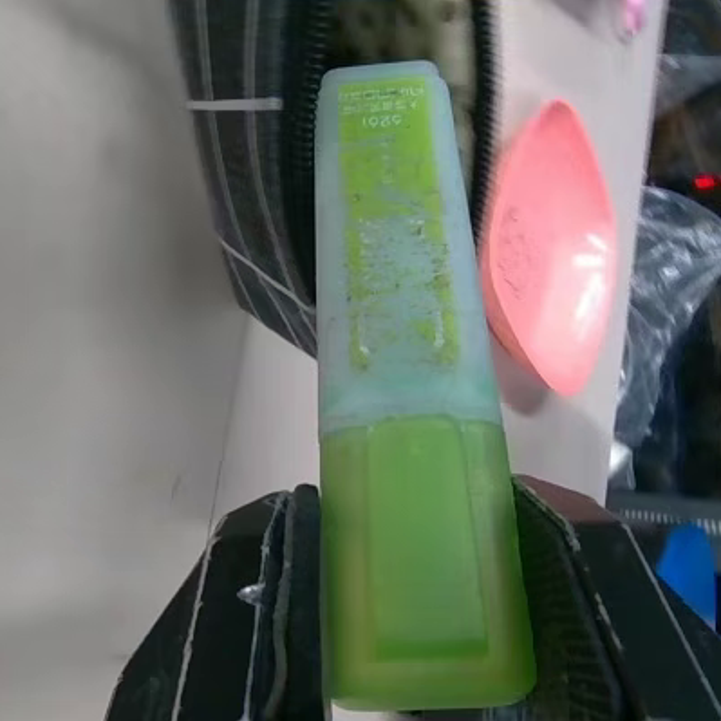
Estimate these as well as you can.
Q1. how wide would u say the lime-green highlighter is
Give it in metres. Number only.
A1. 0.023

